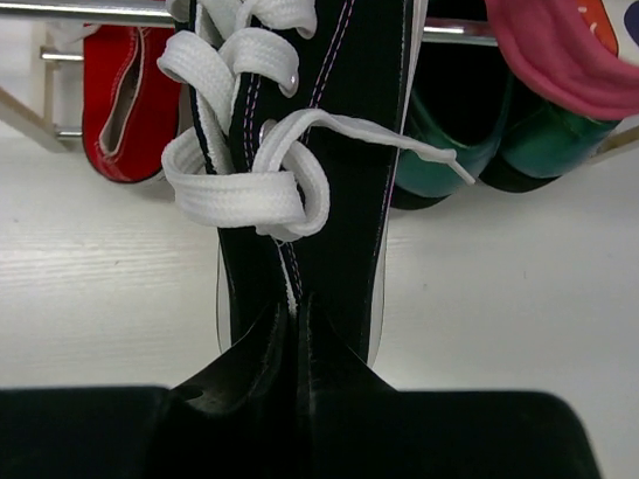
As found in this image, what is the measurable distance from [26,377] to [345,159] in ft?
1.058

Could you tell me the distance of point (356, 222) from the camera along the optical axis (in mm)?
143

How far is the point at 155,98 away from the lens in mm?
281

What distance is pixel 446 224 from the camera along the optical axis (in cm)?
39.2

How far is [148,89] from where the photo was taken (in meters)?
0.276

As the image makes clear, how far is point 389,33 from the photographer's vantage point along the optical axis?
13.3cm

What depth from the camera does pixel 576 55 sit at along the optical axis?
6.28 inches

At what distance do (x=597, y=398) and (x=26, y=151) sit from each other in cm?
51.0

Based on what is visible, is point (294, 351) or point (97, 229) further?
point (97, 229)

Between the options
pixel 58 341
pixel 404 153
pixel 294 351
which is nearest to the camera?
pixel 294 351

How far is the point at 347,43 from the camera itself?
0.428 feet

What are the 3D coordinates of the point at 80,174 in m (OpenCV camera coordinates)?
(-0.184, -0.050, 0.351)

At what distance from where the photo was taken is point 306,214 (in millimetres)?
120

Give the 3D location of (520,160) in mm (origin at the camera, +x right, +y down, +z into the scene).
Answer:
(134, -53, 309)

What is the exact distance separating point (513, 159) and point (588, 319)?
0.187m

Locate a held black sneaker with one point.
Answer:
(321, 103)

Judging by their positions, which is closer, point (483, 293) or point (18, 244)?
point (18, 244)

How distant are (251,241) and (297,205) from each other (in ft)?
0.095
